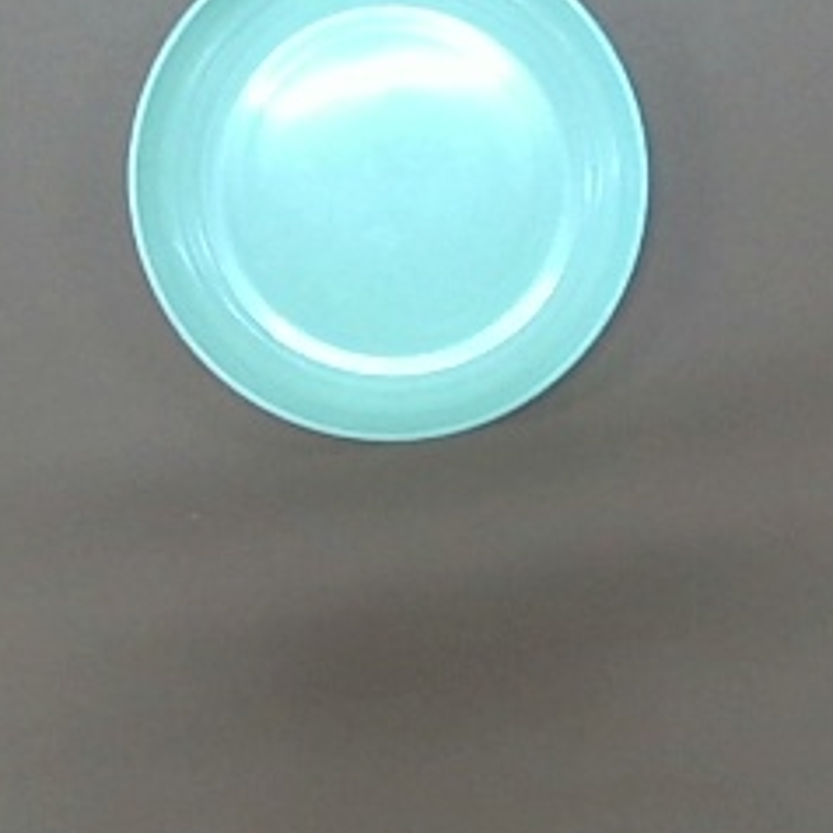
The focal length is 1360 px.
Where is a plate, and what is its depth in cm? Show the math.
Pixel: (390, 162)
Edge pixels: (131, 178), (645, 178)
Apparent size = 645 - 131 = 514 px
Real size ≈ 19.5 cm
Distance = focal length · real size / apparent size = 1360 · 19.5 / 514 = 51.6 cm
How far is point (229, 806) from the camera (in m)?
0.585
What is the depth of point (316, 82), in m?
0.526
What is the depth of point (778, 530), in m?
0.559
